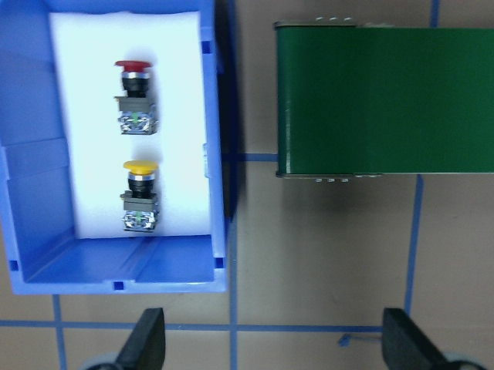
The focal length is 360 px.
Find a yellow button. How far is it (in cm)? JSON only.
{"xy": [140, 167], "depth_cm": 39.2}
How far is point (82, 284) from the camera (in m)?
0.337
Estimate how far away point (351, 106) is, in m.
0.375
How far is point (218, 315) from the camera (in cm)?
49.4
